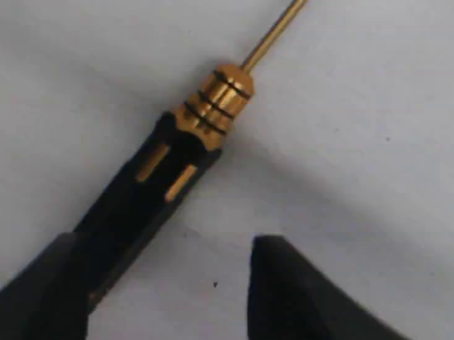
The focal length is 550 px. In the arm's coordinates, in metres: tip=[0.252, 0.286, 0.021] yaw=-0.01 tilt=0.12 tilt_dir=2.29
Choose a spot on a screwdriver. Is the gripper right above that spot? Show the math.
Screwdriver: at (165, 174)
Spot straight below the gripper: (178, 212)
Error right in the image: about -0.003 m
Error up in the image: about 0.015 m
Image right, in the arm's axes = (cos(yaw), sin(yaw)) = (cos(-0.01), sin(-0.01)) = (1.000, -0.010)
Image up, in the arm's axes = (-sin(yaw), cos(yaw)) = (0.010, 1.000)
Move = error right * image right + error up * image up = -0.003 * (1.000, -0.010) + 0.015 * (0.010, 1.000) = (-0.003, 0.015) m
New position = tip + move = (0.252, 0.286) + (-0.003, 0.015) = (0.249, 0.301) m
Length of the move = sqrt((-0.003)^2 + 0.015^2) = 0.015 m
Lined up (within 0.02 m)? 0.015 < 0.02, so yes
